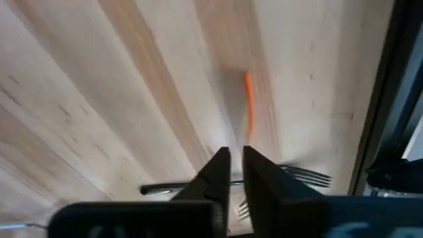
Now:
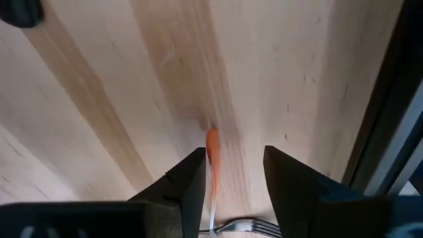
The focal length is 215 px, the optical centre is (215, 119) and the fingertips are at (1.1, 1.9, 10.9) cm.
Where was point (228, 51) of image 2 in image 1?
out of view
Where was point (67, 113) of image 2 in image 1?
[127, 72]
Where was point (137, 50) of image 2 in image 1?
[185, 3]
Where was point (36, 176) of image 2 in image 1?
[98, 135]
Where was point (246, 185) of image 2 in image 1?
[277, 129]
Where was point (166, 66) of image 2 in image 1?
[208, 15]
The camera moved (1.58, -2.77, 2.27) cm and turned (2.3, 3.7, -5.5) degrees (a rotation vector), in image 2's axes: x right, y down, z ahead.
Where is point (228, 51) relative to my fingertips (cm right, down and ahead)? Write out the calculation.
Same point in image 1: out of view, so can't triangulate
Depth by eye ~ 9.4 cm
Right of the camera = (x - centre x) * depth / focal length = (228 - 215) * 9.4 / 215 = 0.6 cm
Down from the camera = (y - centre y) * depth / focal length = (51 - 119) * 9.4 / 215 = -3.0 cm
From the fingertips = (right, down, depth) - fingertips = (0.6, -3.0, 9.4) - (1.1, 1.9, 10.9) = (-0.5, -4.9, -1.5) cm
Would closing now pinch that exact spot? no
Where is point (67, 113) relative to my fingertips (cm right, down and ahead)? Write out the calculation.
Same point in image 1: (127, 72)
Lens distortion: small
With the camera's turn undone = (127, 72) rotated by (-2.3, -3.7, 5.5) degrees = (116, 71)
Shift in x = 116 - 67 = 49 px
Pixels from centre = 116 - 215 = -99 px
Depth = (focal length * move right - pixels from centre * move ahead) / shift = (215 * 1.58 - (-99) * 2.27) / 49 = (339.7 - (-224.73)) / 49 = 564.43 / 49 = 11.5 cm
Right of the camera = (x - centre x) * depth / focal length = (67 - 215) * 11.5 / 215 = -7.9 cm
Down from the camera = (y - centre y) * depth / focal length = (113 - 119) * 11.5 / 215 = -0.3 cm
From the fingertips = (right, down, depth) - fingertips = (-7.9, -0.3, 11.5) - (1.1, 1.9, 10.9) = (-9.0, -2.2, 0.6) cm
Would closing now pinch that exact spot? no
